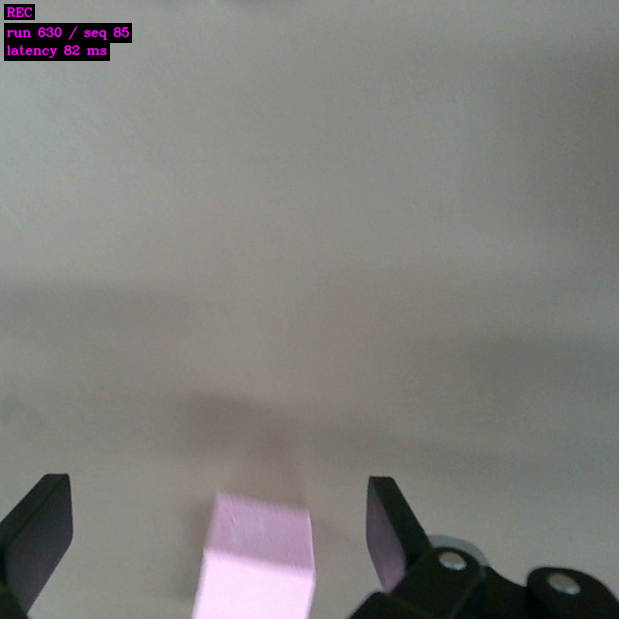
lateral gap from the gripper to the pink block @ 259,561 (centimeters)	1.5 right
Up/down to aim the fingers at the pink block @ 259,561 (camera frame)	down
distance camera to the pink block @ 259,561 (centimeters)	26.0
